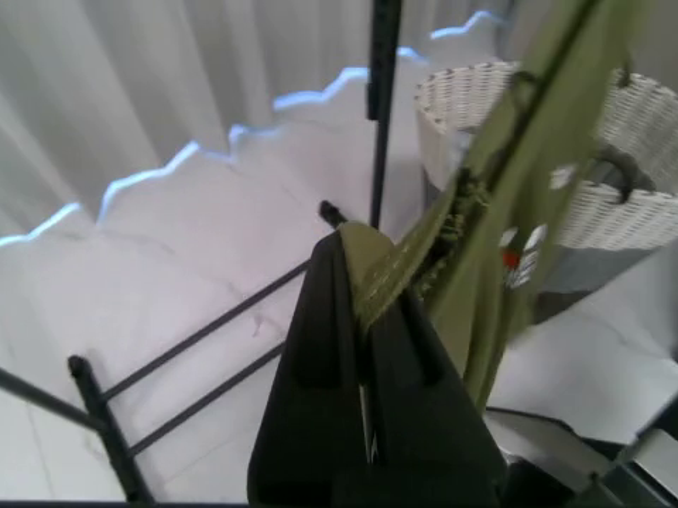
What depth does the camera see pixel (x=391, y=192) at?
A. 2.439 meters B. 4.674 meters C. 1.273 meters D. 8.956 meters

C

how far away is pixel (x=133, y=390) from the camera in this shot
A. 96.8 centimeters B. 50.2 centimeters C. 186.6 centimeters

A

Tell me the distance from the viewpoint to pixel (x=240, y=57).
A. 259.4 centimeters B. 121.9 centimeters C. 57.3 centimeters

B

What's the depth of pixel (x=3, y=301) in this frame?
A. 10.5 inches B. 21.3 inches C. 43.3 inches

C

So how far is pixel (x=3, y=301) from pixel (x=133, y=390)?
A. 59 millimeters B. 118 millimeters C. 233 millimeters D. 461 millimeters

D

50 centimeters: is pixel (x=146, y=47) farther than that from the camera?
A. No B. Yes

B

